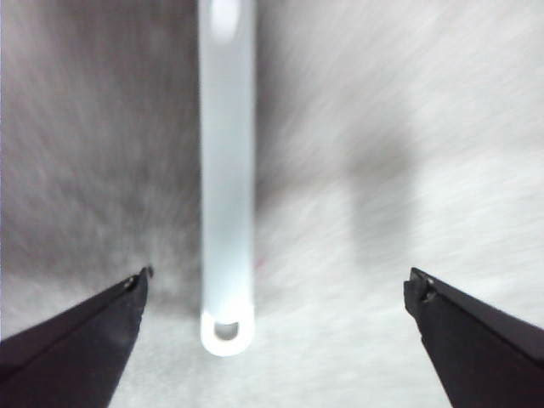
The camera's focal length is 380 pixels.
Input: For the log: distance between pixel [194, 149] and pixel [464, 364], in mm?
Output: I'd say 115 mm.
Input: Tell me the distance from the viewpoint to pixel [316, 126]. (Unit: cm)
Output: 16.5 cm.
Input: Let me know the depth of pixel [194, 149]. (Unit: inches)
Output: Depth: 6.0 in.
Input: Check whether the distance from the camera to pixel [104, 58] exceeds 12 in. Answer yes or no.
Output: no
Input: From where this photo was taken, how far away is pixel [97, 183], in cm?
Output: 14.2 cm, roughly.
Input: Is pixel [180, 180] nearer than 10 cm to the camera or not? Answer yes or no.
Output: no
